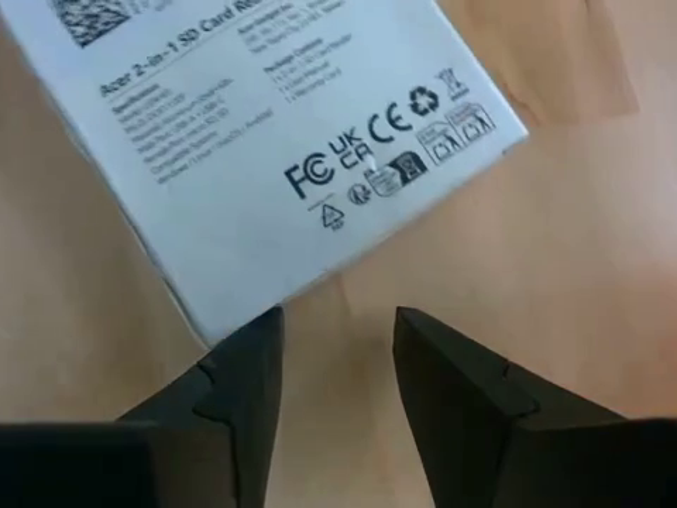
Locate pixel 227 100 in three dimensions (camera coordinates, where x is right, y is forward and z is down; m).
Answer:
(-0.022, 0.091, -0.031)

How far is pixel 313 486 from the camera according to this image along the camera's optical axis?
0.096 m

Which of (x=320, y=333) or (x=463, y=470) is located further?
(x=320, y=333)

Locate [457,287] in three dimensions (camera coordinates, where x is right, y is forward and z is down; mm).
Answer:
(26, 105, 7)

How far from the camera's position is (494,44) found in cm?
11.3

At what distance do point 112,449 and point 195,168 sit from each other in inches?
2.59

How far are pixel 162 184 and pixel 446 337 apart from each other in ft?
0.206

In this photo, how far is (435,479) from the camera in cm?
8.8

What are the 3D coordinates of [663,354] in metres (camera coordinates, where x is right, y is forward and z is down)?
(0.074, 0.109, 0.023)

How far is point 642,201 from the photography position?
113 millimetres

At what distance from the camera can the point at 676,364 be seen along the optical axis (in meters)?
0.109

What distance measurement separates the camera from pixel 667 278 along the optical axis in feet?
0.367

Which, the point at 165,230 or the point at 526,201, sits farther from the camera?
the point at 526,201

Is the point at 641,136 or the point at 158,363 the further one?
the point at 641,136

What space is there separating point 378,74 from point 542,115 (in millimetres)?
45

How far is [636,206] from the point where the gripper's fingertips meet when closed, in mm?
74

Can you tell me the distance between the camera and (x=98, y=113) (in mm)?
89

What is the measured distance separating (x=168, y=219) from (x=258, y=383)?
0.129 feet

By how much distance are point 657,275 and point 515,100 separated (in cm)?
5.2

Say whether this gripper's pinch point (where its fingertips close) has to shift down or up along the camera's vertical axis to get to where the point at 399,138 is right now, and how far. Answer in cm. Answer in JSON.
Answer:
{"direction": "up", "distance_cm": 4.2}

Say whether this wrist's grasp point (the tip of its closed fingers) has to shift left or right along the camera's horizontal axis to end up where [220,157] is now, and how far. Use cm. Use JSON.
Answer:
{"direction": "left", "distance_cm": 2.6}

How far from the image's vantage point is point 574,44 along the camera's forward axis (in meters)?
0.116

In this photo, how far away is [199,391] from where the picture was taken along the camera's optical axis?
0.064 m

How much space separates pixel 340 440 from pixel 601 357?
0.202ft

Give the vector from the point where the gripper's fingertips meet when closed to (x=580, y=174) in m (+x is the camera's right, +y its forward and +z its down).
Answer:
(0.054, 0.002, -0.037)
